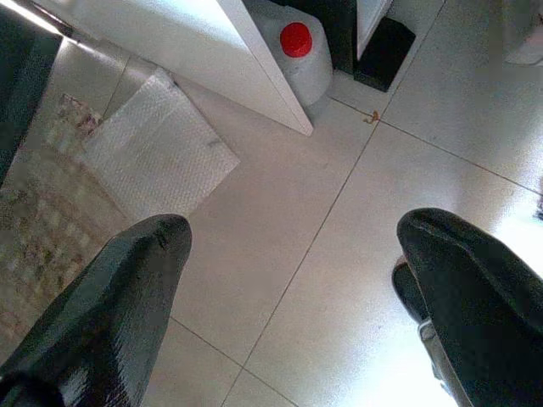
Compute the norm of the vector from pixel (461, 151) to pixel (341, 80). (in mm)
about 247 mm
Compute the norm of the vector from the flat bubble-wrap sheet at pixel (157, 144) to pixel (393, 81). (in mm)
about 486 mm
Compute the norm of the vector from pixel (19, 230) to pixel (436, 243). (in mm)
about 1034 mm
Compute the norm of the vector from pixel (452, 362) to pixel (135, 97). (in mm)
about 807 mm
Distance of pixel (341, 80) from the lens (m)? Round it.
about 0.64 m
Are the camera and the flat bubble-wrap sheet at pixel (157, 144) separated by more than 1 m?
no
